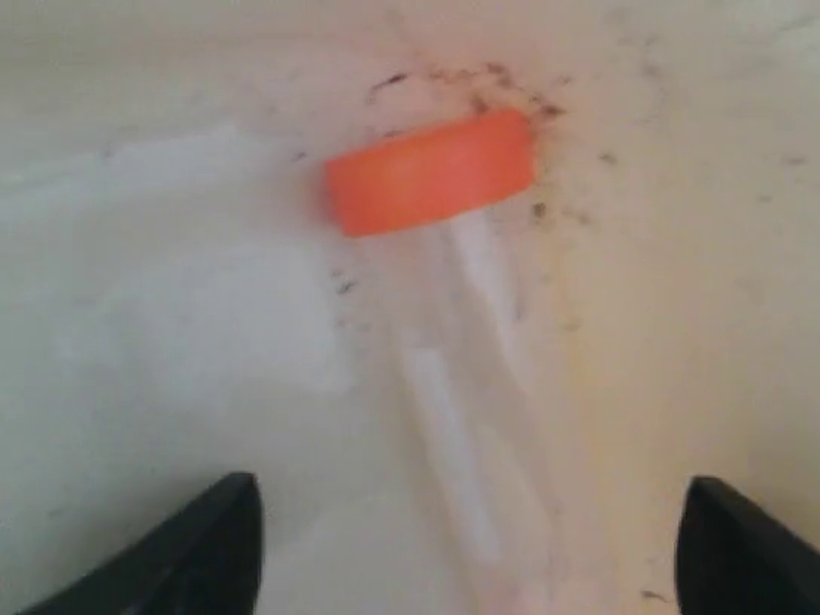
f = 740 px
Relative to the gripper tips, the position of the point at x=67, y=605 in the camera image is lower.
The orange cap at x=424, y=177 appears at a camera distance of 111 millimetres.
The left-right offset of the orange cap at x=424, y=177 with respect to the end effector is 8 millimetres left.
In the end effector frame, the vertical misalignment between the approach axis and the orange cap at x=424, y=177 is 54 millimetres up.
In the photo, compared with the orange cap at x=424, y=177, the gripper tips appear lower.
